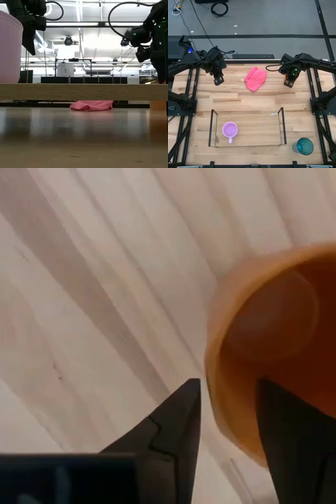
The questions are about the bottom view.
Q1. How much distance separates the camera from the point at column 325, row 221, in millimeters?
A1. 178

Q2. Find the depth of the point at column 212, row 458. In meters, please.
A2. 0.230

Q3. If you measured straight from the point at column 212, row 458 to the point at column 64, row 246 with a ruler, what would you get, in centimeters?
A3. 18.2

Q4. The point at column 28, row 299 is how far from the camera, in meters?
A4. 0.203

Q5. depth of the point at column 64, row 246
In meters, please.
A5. 0.193

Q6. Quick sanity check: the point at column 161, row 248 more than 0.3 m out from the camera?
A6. No.

